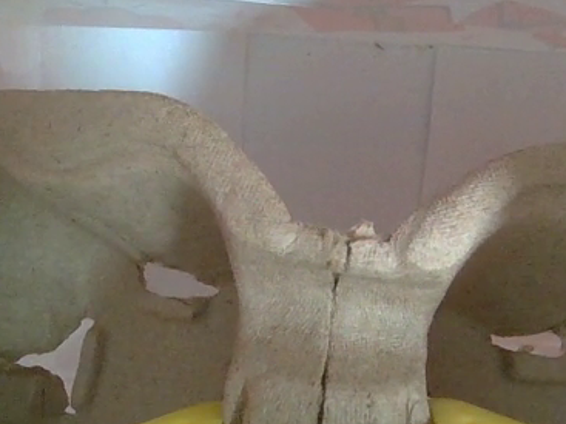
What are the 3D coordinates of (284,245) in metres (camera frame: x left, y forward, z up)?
(0.000, 0.081, -0.005)

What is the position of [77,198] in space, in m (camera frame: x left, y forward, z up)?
(0.034, 0.104, 0.002)

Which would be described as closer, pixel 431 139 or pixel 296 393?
pixel 296 393

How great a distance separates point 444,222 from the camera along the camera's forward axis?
0.080 meters

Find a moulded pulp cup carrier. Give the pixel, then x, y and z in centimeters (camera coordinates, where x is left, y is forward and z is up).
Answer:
(36, 265), at (4.7, 12.0, -1.0)

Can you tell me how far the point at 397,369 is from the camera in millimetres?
79

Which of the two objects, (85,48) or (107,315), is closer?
(107,315)

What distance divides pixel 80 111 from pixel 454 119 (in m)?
0.149

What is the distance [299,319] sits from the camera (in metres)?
0.080

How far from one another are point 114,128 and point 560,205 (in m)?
0.064

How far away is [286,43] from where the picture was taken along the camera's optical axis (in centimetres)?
20.9

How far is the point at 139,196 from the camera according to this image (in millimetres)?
101

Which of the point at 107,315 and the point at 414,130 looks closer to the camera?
the point at 107,315

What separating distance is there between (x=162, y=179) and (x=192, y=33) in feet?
0.428

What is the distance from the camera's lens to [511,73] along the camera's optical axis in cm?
20.4

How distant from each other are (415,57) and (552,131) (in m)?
0.054

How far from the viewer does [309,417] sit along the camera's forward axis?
76mm

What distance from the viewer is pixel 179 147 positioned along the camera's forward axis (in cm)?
8.5
